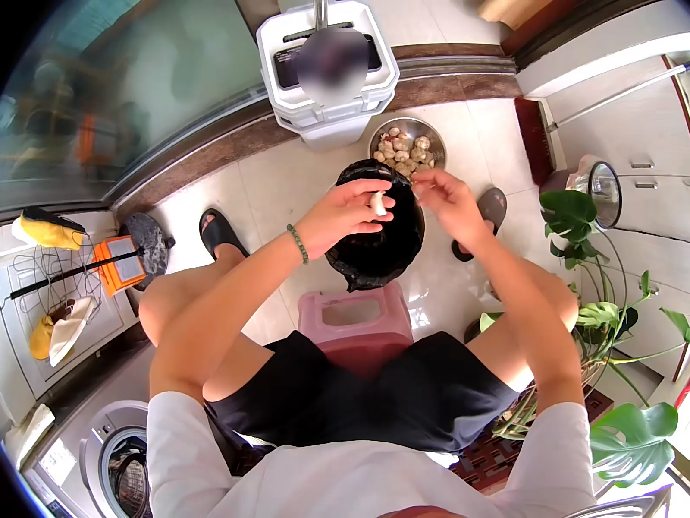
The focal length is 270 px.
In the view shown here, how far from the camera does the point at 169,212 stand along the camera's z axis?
2.601ft

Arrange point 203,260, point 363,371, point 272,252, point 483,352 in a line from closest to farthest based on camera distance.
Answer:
point 272,252 < point 483,352 < point 363,371 < point 203,260

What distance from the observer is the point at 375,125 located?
0.77m

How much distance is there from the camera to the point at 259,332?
0.85 metres

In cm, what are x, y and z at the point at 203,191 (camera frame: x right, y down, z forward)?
(-47.7, -22.6, 78.0)

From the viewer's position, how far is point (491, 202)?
0.74 m

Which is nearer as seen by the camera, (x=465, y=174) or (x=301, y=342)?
(x=301, y=342)

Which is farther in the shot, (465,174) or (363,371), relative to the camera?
(465,174)

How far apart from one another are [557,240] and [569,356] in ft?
2.72

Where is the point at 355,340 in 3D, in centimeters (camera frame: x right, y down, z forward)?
(2.2, 18.0, 56.8)

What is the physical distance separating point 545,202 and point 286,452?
855 millimetres

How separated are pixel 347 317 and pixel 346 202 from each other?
1.242 feet

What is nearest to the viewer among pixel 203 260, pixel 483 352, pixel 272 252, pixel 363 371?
pixel 272 252

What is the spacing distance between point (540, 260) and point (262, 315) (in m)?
1.07

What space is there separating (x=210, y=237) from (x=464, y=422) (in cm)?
82.4

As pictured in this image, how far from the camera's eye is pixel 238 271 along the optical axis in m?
0.29

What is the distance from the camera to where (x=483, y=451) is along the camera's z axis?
58.3 cm

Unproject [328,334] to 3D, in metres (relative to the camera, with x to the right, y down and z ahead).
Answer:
(-0.039, 0.174, 0.601)

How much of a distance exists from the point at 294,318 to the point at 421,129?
0.74 meters

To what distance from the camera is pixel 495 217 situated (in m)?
0.74

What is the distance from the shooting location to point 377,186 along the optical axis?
367 mm

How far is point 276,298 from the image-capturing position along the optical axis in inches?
32.45

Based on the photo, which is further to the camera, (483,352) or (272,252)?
(483,352)
